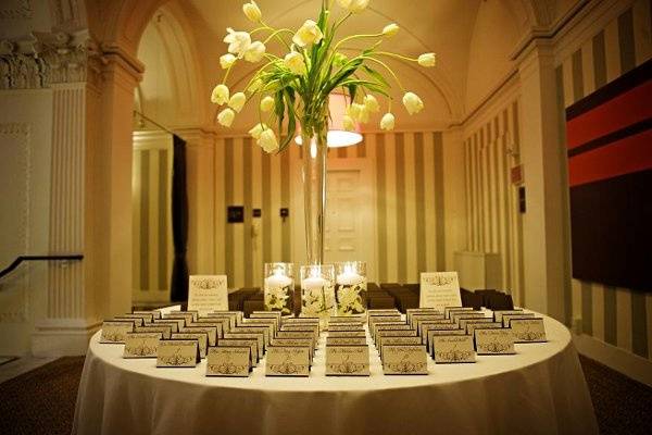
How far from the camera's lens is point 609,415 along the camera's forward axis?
230 centimetres

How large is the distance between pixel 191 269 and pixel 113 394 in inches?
228

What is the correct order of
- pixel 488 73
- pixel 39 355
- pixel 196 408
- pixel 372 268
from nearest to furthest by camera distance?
pixel 196 408, pixel 39 355, pixel 488 73, pixel 372 268

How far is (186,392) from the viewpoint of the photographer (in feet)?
3.18

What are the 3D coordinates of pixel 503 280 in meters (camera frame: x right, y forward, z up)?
(2.17, 5.46, -0.76)

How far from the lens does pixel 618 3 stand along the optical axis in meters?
2.94

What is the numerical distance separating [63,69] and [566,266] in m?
4.53

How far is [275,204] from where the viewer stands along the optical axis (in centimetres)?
706

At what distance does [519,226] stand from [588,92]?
187 cm

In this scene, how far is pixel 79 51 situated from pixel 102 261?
179cm

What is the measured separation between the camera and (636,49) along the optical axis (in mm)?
2781

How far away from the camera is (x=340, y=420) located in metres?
0.90

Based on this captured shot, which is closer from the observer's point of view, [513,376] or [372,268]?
[513,376]

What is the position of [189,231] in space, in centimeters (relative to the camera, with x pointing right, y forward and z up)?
(-203, 667, -20)

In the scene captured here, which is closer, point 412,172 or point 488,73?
point 488,73

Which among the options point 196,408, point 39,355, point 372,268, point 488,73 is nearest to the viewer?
point 196,408

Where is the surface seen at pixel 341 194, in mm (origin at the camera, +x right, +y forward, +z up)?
(249, 7066, 369)

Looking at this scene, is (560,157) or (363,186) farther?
(363,186)

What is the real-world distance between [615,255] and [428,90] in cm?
455

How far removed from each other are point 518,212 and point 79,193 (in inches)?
171

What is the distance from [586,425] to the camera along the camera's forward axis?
48.0 inches

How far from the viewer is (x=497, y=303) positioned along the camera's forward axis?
1761 mm

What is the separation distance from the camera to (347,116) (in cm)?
167
